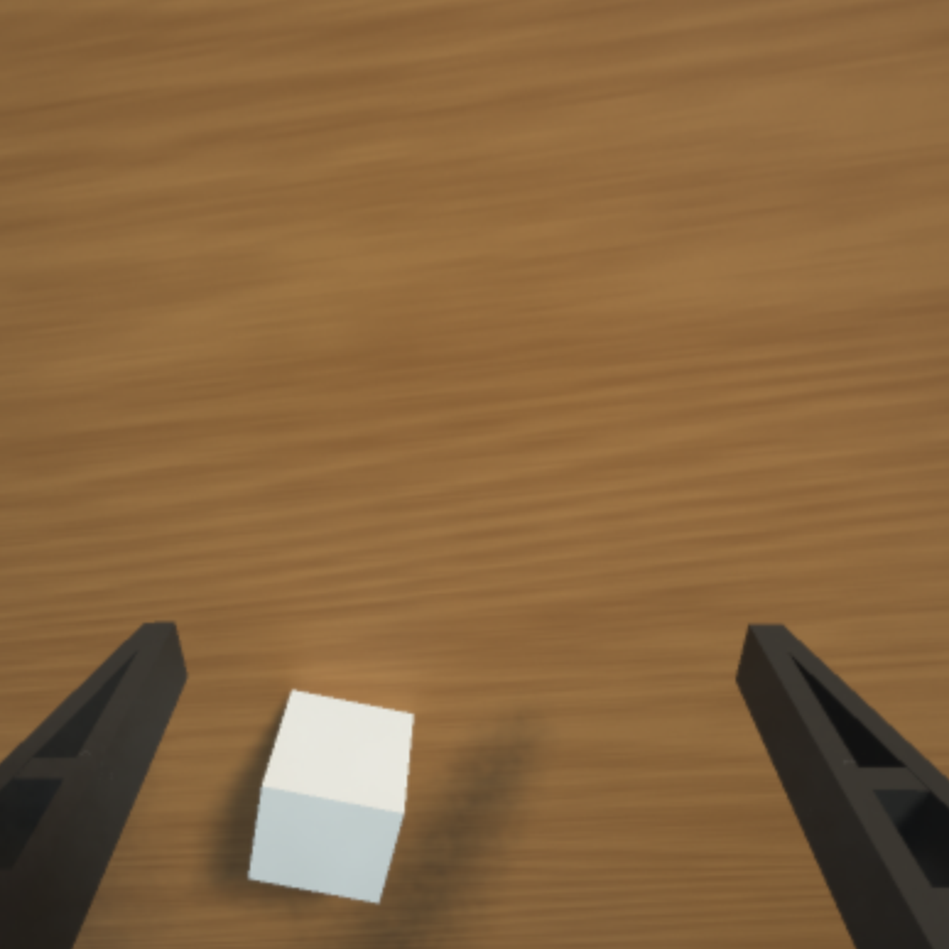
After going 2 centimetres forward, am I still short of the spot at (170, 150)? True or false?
true
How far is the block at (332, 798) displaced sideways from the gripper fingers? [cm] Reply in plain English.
The TCP must translate sideways to align with the block at (332, 798), by 2.3 centimetres left.
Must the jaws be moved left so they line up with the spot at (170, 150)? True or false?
true
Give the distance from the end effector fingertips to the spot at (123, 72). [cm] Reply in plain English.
Measured from the fingertips, the spot at (123, 72) is 10.4 centimetres away.
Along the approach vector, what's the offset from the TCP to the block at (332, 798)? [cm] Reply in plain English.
Along the tool axis, the block at (332, 798) sits beyond the tool tip by 1.4 centimetres.
